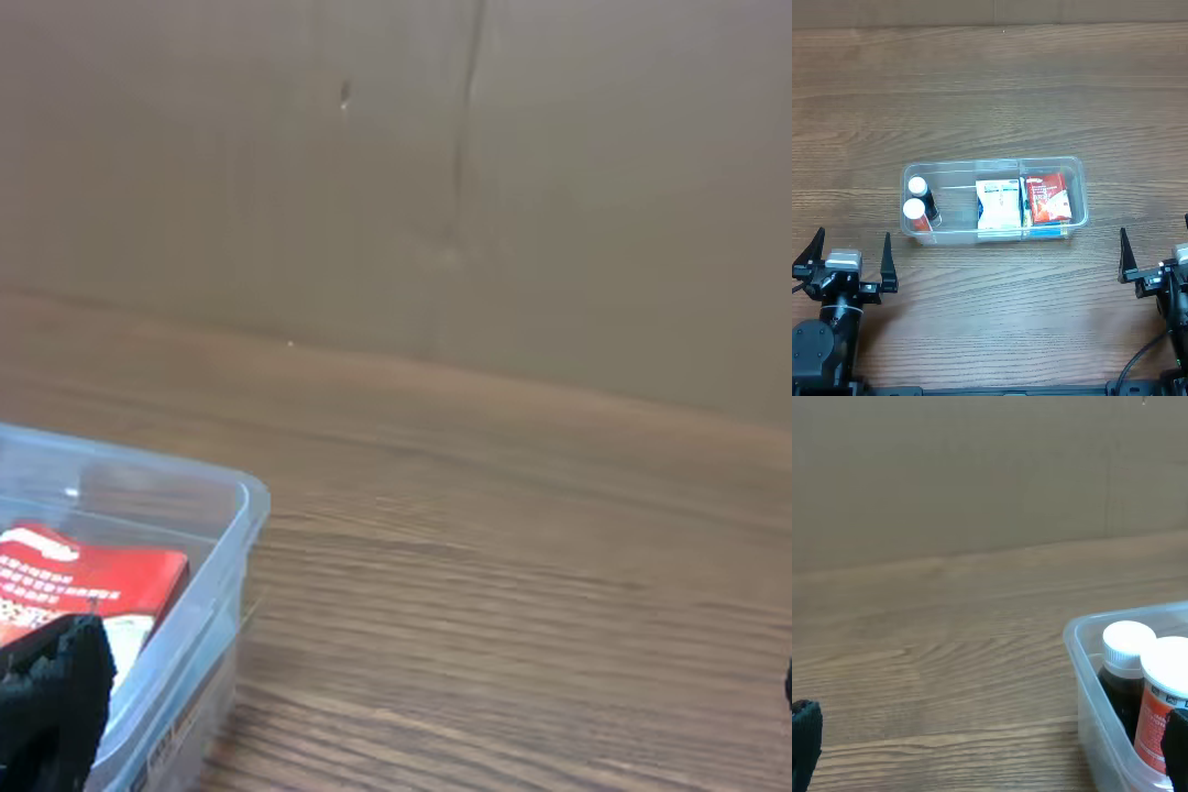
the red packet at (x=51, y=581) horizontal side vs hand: Left.
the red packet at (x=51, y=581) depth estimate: 25.6 cm.
